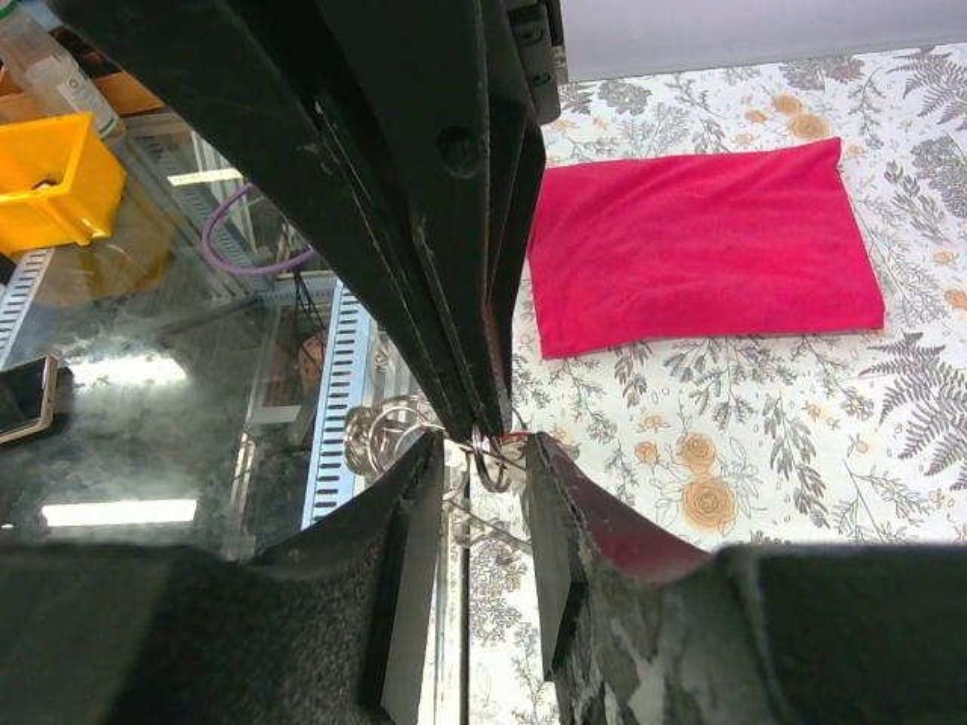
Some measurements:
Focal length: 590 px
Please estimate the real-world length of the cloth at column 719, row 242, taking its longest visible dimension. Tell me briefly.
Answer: Somewhere around 293 millimetres.
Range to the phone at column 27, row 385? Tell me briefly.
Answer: I'd say 547 millimetres.
